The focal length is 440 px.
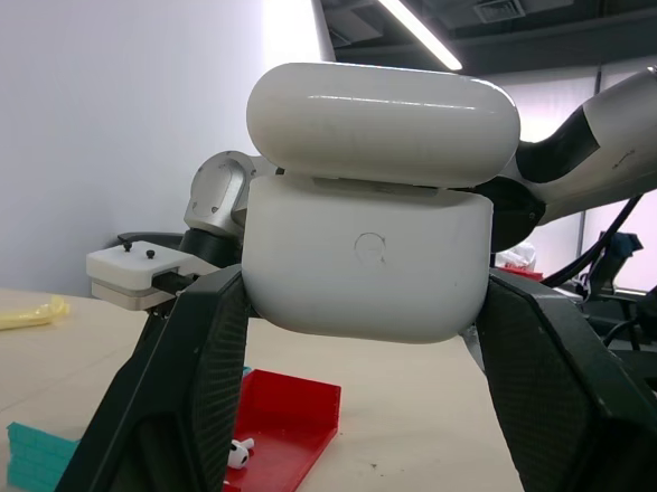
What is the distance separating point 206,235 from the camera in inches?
12.02

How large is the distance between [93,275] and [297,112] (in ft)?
0.736

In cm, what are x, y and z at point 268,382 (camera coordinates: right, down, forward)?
(-5.0, 11.4, 36.4)

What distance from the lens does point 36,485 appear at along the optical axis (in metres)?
0.245

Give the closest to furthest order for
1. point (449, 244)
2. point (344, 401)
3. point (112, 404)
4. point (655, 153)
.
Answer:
point (112, 404) → point (449, 244) → point (655, 153) → point (344, 401)

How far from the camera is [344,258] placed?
0.087m

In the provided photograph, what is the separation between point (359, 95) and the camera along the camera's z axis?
7.6cm

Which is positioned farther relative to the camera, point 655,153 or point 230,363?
point 655,153

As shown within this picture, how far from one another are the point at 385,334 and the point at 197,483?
0.140ft

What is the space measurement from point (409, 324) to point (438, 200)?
1.00 inches

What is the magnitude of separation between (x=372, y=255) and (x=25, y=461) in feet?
0.894

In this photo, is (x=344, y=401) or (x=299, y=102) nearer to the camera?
(x=299, y=102)

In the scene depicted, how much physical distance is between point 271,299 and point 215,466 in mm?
32

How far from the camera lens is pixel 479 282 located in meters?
0.087

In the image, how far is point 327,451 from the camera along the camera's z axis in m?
0.332

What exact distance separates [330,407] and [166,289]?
0.542 ft

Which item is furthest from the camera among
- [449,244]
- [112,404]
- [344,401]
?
[344,401]

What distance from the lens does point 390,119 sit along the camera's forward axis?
2.98 inches

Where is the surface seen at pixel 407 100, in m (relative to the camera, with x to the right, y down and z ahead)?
(0.014, -0.025, 0.076)

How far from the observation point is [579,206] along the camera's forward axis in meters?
0.292

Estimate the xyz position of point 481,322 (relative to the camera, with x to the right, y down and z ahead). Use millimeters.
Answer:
(33, 17, 95)

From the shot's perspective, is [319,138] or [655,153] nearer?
[319,138]

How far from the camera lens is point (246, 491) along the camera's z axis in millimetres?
258
